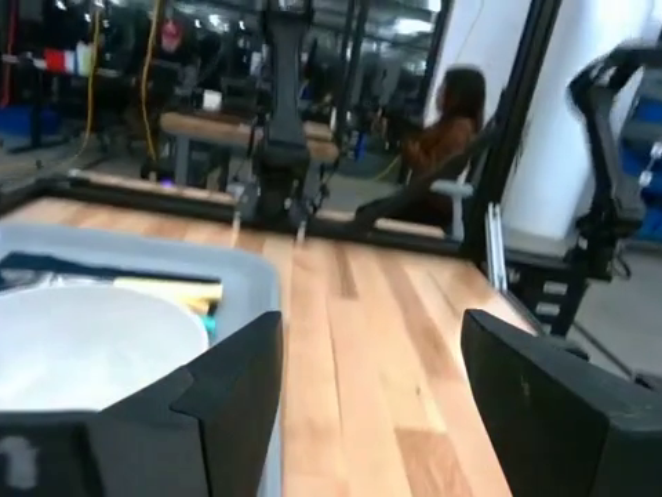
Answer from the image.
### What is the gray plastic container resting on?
the wooden tabletop

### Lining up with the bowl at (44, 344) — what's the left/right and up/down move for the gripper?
left 206 millimetres, then down 103 millimetres

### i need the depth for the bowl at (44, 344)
296 millimetres

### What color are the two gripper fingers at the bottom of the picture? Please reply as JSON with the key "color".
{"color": "black"}

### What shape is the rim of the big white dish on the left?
The rim of the white dish is rounded, looking like an oval from this angle.

